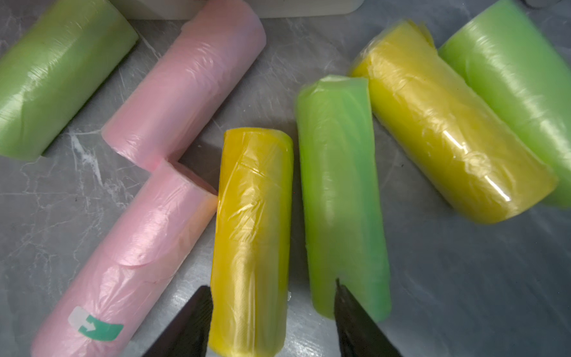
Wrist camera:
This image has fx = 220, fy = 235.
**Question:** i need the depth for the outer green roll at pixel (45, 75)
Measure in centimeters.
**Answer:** 14.3 centimeters

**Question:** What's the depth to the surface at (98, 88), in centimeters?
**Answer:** 18.2 centimeters

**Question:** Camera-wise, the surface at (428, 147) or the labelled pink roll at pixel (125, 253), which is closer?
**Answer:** The labelled pink roll at pixel (125, 253)

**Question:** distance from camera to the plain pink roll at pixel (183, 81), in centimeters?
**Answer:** 13.9 centimeters

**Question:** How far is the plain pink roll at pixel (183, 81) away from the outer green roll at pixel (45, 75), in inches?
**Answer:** 4.2 inches

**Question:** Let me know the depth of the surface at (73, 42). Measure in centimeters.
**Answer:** 14.8 centimeters

